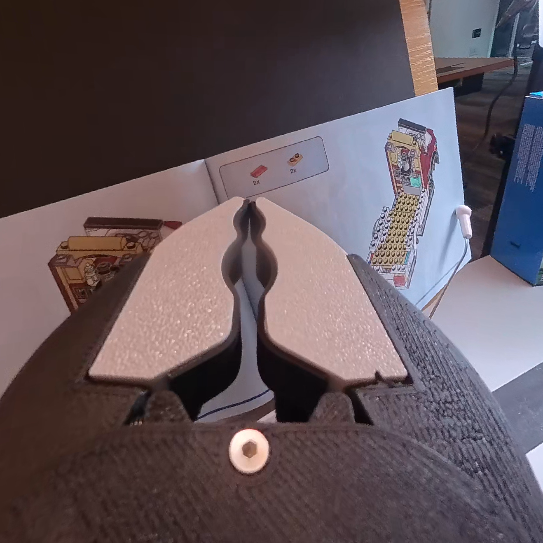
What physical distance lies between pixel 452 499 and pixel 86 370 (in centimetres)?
6.3

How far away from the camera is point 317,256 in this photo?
9.6cm

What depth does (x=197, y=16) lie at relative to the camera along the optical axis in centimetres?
12.9

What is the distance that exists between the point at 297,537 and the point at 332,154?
148 mm

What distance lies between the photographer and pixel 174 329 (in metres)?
0.075

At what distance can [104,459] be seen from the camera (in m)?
0.052

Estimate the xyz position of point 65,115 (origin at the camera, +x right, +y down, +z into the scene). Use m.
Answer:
(-0.082, -0.062, 0.118)

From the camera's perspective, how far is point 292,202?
0.155 m

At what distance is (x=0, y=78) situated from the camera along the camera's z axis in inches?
4.19

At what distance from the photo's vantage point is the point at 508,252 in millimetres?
470

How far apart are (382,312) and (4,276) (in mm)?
135

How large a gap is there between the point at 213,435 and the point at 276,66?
158mm

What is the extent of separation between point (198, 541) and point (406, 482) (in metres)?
0.029

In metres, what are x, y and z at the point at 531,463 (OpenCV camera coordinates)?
(0.205, 0.147, 0.306)

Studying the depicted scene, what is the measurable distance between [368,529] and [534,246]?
492mm

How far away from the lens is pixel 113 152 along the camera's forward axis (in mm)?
128

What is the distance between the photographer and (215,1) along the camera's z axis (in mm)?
131

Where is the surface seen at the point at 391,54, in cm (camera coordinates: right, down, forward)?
(7.1, -13.0, 18.4)
